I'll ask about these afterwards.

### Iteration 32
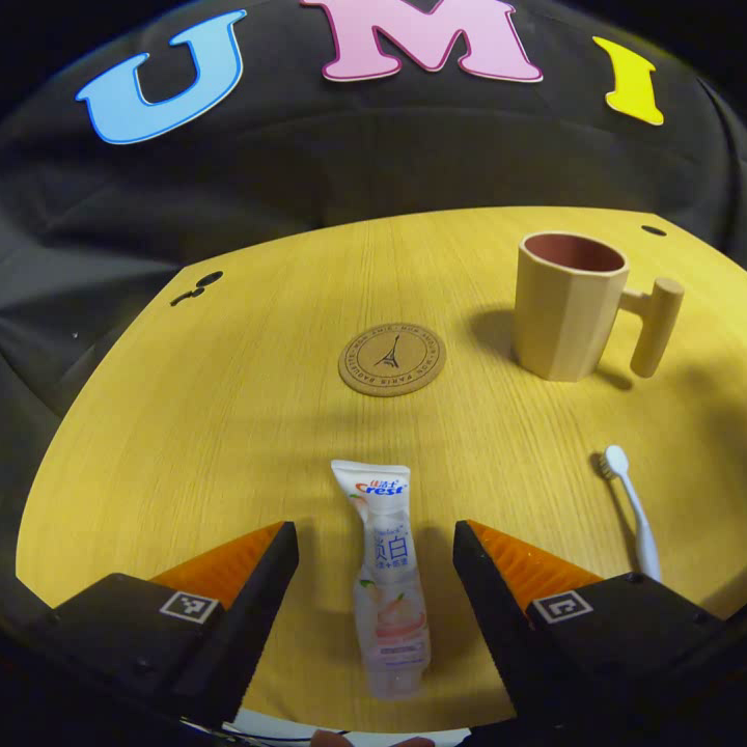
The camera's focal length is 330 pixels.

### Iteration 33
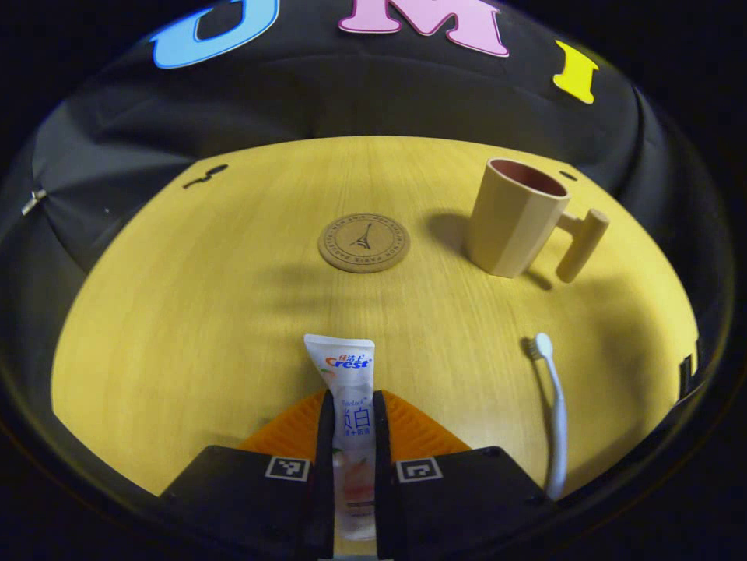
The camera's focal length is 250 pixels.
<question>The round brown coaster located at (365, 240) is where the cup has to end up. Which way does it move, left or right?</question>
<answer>left</answer>
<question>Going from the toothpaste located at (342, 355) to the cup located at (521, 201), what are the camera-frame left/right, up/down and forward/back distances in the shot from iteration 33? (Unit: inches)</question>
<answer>4.9 inches right, 4.4 inches up, 0.2 inches forward</answer>
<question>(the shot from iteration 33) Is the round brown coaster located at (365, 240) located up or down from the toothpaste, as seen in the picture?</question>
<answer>up</answer>
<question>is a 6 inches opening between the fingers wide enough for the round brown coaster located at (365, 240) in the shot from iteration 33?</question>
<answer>yes</answer>
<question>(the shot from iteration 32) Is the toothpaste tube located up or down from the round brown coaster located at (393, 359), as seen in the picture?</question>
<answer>down</answer>
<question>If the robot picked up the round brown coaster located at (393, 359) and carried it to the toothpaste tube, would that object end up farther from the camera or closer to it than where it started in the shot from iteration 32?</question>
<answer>closer</answer>
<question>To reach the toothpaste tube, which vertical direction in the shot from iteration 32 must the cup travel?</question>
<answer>down</answer>
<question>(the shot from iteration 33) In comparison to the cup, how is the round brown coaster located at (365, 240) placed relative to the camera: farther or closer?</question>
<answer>farther</answer>
